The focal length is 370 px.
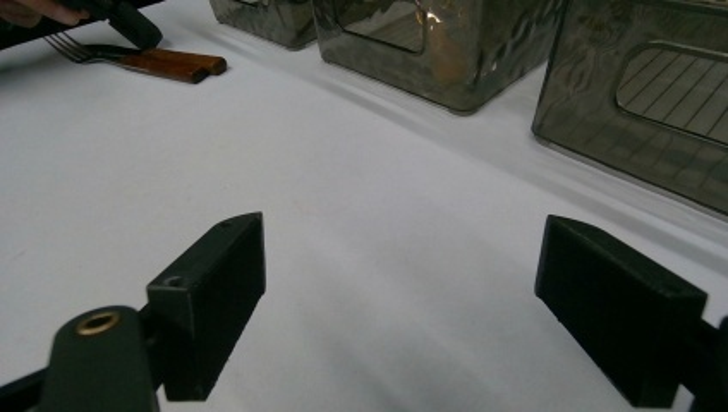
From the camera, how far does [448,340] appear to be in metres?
0.136

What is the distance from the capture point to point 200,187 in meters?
0.213

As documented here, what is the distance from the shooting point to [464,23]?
0.640ft

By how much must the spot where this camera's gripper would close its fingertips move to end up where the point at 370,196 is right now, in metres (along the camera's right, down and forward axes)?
(-0.006, -0.011, 0.080)

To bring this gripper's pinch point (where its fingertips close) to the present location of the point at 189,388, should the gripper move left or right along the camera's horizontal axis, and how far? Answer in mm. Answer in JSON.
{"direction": "left", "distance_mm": 40}

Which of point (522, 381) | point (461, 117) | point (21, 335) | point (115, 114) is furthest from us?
point (115, 114)

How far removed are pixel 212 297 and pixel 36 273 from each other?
17.6 cm

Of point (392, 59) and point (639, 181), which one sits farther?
point (392, 59)

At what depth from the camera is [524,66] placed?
0.248 meters

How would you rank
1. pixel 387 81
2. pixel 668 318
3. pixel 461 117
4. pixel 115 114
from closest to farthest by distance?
pixel 668 318 → pixel 461 117 → pixel 387 81 → pixel 115 114

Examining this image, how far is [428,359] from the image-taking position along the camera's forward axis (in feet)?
0.433

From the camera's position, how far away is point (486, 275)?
15.3cm

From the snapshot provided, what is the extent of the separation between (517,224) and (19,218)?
272 mm

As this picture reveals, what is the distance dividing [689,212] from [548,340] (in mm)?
96

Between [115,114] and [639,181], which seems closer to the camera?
[639,181]

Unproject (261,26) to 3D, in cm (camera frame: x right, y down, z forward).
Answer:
(-9.5, -16.7, 34.6)

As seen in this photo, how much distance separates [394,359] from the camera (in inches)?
5.24

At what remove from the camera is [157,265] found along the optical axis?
177mm

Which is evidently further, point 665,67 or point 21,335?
point 665,67

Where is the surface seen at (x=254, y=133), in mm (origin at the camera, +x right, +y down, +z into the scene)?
(-72, -48, 246)

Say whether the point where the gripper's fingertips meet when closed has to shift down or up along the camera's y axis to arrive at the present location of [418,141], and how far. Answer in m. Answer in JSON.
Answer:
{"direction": "up", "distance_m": 0.044}

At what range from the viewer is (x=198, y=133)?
25.5 cm

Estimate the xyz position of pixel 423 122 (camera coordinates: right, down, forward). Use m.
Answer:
(0.037, -0.052, 0.232)

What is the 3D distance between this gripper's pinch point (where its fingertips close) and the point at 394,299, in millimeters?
49

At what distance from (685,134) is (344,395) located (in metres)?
0.169

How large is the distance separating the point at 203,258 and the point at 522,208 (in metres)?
0.149

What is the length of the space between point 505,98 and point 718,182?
11.9cm
